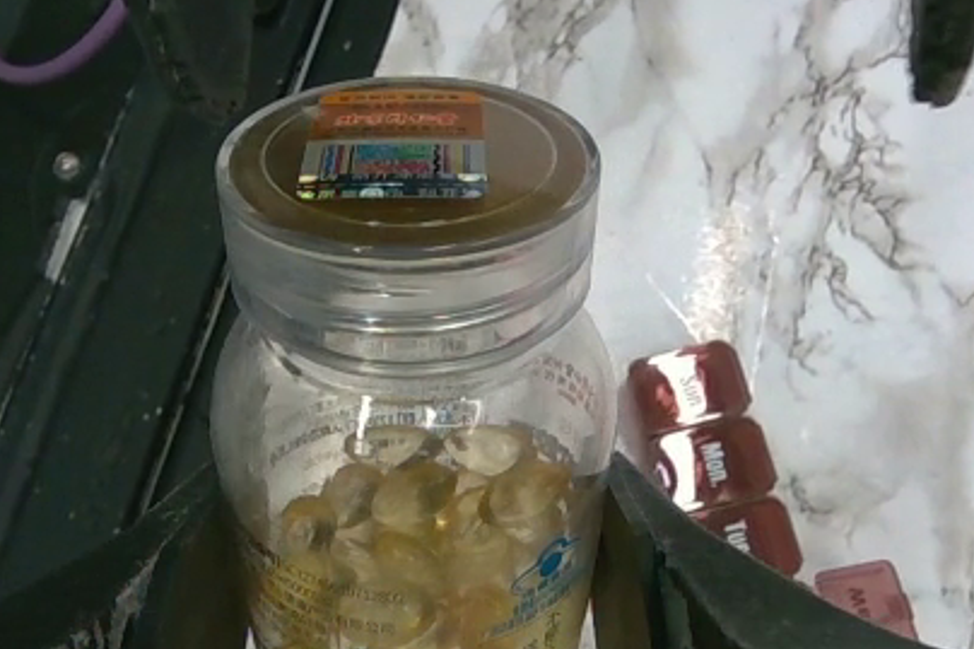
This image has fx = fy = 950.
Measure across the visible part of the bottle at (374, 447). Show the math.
Real size: about 4.8 cm
Endpoints: (215, 447), (611, 447)
Size in the image = 611 - 215 = 396 px
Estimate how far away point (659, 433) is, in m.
0.332
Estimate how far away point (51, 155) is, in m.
0.398
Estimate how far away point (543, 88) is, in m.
0.398
